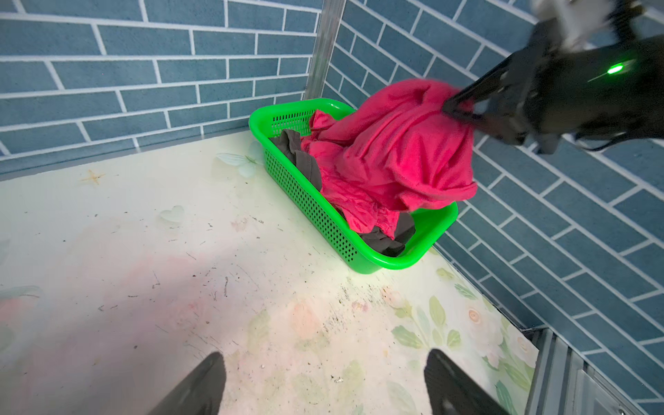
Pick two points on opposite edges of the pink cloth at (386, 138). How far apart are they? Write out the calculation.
Real size ~ 18.5 cm
Edge pixels: (370, 97), (416, 209)
Apparent size = sqrt((416 - 370)**2 + (209 - 97)**2) = 121 px
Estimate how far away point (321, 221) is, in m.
0.39
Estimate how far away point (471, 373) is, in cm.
36.4
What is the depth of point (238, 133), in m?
0.52
